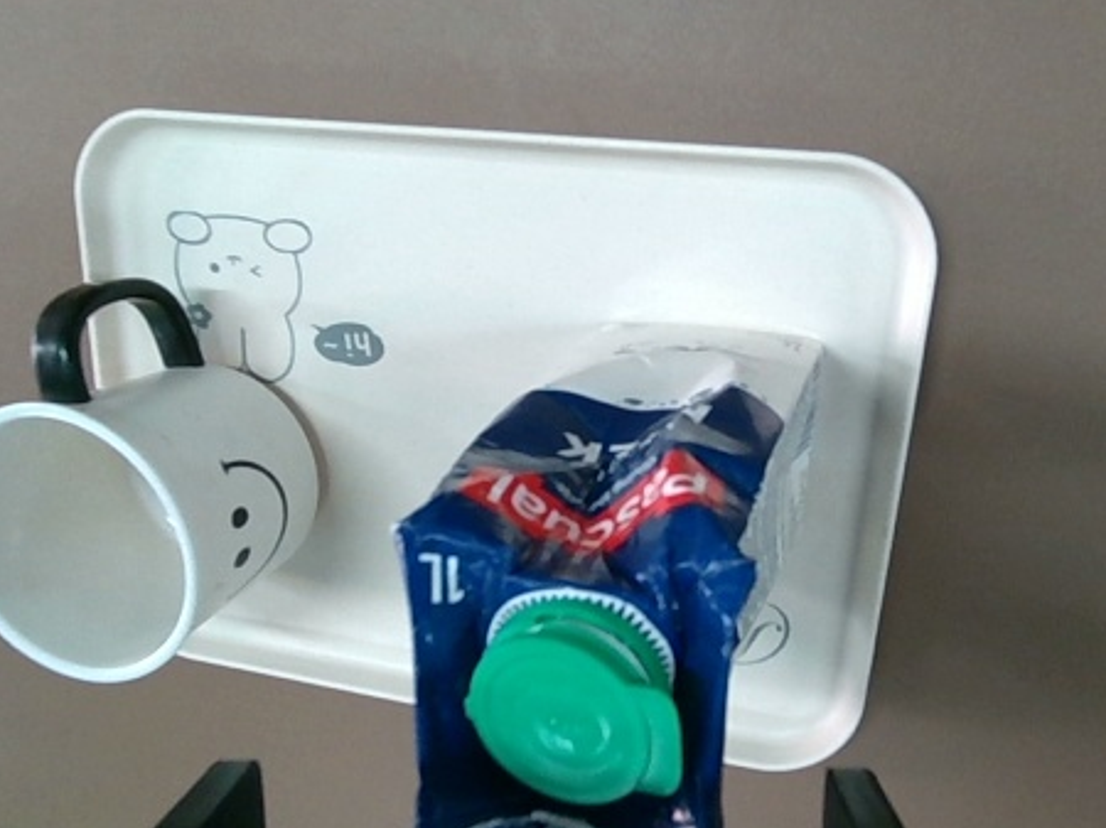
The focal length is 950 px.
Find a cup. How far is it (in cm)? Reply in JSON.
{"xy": [109, 514], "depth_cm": 34.2}
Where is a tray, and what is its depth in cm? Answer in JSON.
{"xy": [409, 276], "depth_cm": 34.0}
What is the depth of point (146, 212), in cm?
35.7
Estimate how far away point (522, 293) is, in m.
0.332
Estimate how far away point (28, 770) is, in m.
0.459
